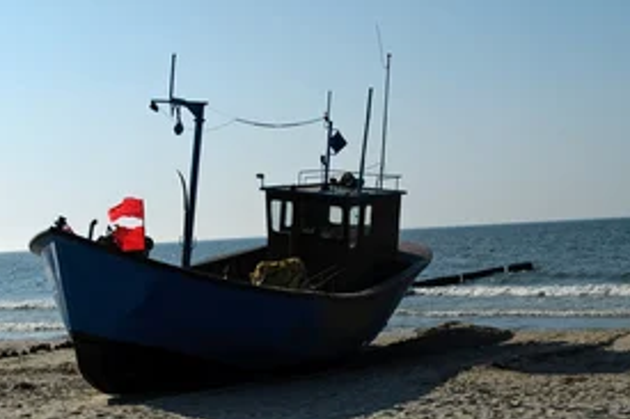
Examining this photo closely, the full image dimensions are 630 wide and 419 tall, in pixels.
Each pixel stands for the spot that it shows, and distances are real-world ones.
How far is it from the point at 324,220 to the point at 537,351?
4441 mm

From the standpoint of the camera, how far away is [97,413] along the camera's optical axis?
39.0 feet

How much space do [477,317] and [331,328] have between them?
1536 cm

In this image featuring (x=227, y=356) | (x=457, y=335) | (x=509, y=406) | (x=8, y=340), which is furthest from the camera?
(x=8, y=340)

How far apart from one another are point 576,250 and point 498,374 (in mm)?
59425

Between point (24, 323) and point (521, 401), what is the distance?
25973mm

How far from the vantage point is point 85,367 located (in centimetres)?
1292

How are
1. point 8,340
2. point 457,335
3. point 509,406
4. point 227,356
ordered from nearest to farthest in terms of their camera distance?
point 509,406, point 227,356, point 457,335, point 8,340

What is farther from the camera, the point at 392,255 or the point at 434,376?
the point at 392,255

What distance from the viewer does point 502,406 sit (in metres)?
11.1

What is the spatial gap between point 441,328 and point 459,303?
1273 centimetres

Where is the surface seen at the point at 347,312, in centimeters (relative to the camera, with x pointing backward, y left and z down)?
(-1493, -49, 160)

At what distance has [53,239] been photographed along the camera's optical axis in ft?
40.4

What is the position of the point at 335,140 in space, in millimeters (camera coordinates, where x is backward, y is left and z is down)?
(-18941, -396, -1312)

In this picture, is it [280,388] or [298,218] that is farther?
[298,218]

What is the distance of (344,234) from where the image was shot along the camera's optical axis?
17422 mm

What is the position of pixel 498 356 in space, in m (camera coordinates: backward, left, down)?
(-16.72, -3.16, 2.54)

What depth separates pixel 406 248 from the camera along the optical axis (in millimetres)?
20896

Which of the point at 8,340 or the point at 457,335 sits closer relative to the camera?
the point at 457,335

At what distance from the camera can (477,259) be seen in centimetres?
6934

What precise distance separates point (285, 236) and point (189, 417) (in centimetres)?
691

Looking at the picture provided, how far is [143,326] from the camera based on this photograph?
1268 cm

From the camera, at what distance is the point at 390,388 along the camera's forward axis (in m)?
13.0
